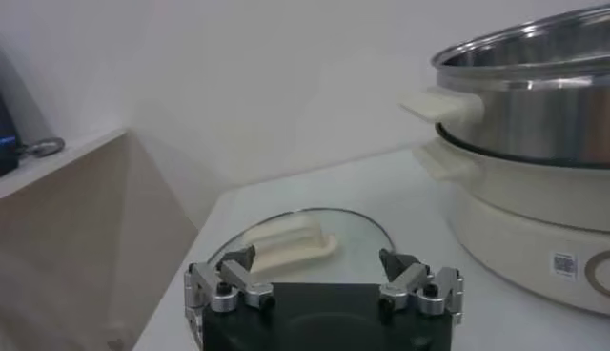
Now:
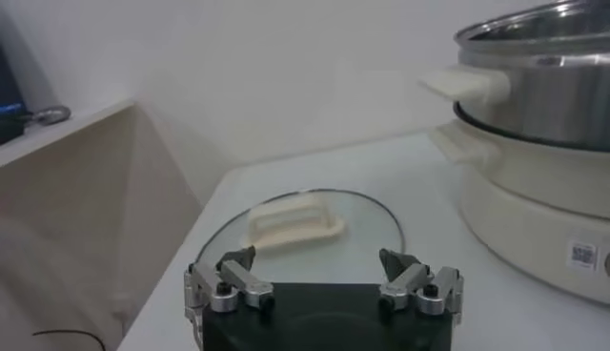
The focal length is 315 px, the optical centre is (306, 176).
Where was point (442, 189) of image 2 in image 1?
[432, 203]
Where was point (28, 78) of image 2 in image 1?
[21, 111]
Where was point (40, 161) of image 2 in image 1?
[34, 192]
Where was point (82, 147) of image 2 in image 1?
[76, 176]
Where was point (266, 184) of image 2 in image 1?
[260, 205]
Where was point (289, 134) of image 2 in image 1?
[281, 155]
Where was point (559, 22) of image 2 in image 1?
[526, 43]
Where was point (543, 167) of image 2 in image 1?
[520, 182]
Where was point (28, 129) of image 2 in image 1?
[22, 161]
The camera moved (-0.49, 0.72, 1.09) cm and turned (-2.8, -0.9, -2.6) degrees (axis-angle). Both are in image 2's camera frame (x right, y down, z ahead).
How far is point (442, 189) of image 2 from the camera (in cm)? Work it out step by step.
In image 1: (432, 203)
Lens distortion: small
With the camera's turn undone = (432, 203) rotated by (2.8, 0.9, 2.6) degrees = (436, 193)
Parallax in x = 436 - 442 = -6 px, too small to triangulate
Depth ~ 46.2 cm
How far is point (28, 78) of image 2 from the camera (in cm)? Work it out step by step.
In image 1: (21, 111)
Lens distortion: small
With the camera's turn undone = (21, 111) rotated by (2.8, 0.9, 2.6) degrees = (30, 83)
Parallax in y = 83 - 78 = 5 px, too small to triangulate
Depth ~ 67.2 cm
